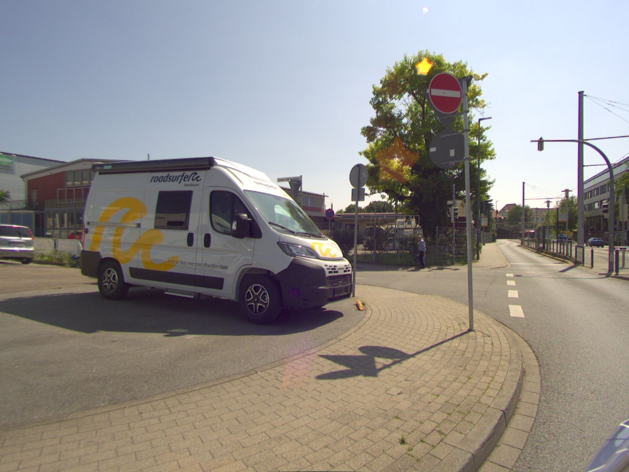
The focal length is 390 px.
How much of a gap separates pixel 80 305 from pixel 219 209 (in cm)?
287

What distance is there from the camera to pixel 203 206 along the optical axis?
21.4 feet

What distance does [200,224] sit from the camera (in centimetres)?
650

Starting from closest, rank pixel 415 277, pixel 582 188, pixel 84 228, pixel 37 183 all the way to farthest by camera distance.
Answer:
pixel 84 228 → pixel 415 277 → pixel 582 188 → pixel 37 183

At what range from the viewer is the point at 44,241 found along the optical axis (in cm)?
1827

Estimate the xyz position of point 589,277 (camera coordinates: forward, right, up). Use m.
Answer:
(14.75, 10.46, -1.54)

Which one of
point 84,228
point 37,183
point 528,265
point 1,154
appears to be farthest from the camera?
point 1,154

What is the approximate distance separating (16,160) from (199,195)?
199 ft

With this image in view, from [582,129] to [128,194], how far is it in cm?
2632

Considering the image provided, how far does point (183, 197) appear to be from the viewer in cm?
686

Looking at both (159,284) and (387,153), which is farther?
(387,153)

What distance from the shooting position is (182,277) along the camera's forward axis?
663 centimetres

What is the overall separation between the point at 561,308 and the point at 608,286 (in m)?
5.54

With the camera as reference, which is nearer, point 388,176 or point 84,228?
point 84,228

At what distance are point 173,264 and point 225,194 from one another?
152 centimetres

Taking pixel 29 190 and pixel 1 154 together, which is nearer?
pixel 29 190

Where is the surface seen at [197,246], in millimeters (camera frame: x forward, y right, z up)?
(6503, -1940, -169)

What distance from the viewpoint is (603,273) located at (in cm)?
1661

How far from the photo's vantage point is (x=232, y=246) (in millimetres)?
6179

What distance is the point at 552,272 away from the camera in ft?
56.2

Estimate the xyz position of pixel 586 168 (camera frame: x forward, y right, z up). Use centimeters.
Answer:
(2373, 1669, 397)

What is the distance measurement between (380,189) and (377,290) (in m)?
22.0

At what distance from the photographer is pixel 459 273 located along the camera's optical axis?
54.7 ft
